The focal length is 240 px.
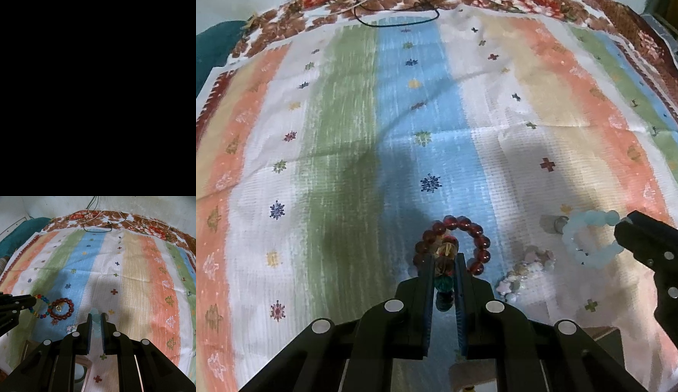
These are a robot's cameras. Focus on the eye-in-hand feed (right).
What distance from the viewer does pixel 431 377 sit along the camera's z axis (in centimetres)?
16.6

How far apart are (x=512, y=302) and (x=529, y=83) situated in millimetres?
319

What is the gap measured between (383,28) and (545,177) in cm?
44.3

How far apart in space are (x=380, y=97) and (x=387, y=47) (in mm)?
147

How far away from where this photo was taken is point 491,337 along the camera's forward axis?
0.066 meters

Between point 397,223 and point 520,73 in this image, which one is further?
point 520,73

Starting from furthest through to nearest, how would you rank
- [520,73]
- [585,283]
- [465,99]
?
1. [520,73]
2. [465,99]
3. [585,283]

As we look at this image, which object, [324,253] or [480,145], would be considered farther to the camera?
[480,145]

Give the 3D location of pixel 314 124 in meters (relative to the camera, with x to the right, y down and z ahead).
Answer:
(-0.173, -0.102, 0.288)

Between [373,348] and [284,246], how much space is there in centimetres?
21.7

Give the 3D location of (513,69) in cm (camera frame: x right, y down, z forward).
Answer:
(12.6, -21.4, 34.0)

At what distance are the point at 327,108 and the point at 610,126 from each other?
0.448m

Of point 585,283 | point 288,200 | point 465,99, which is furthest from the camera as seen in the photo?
point 465,99

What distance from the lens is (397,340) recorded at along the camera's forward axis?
6.5 centimetres

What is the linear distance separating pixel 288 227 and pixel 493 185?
0.233 meters

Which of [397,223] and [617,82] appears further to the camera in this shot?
[617,82]

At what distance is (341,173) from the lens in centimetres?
25.6

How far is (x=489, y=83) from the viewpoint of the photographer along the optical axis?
1.042ft

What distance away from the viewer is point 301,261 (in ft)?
0.685

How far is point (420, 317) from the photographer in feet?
0.244

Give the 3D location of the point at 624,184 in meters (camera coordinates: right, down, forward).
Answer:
(0.267, -0.019, 0.256)

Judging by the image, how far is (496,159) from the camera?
0.263 m

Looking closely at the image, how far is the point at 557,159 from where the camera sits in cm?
26.5
